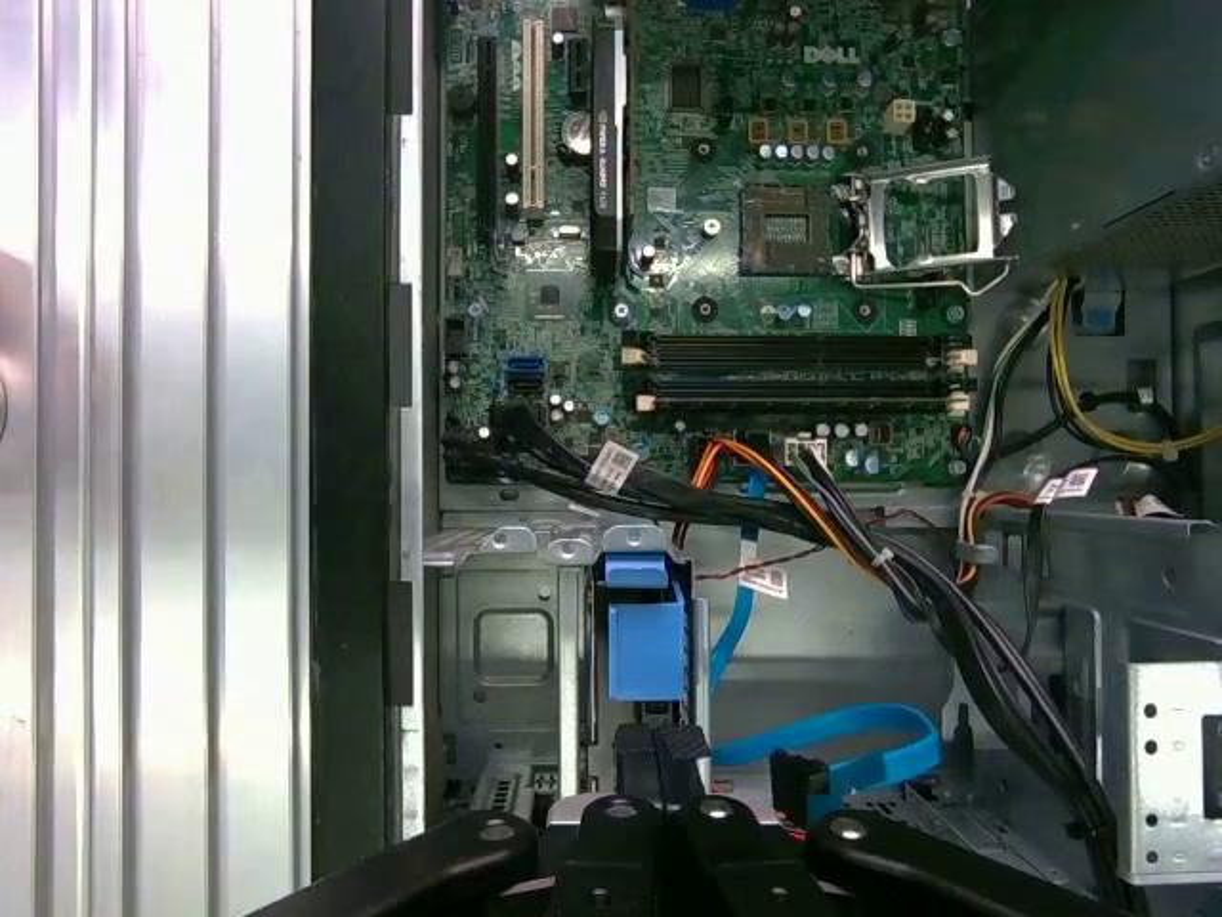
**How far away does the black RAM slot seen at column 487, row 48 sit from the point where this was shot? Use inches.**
13.6

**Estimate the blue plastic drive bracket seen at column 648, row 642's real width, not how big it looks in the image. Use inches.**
0.8

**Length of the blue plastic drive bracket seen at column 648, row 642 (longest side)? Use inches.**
1.6

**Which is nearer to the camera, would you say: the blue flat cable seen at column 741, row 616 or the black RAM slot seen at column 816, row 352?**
blue flat cable

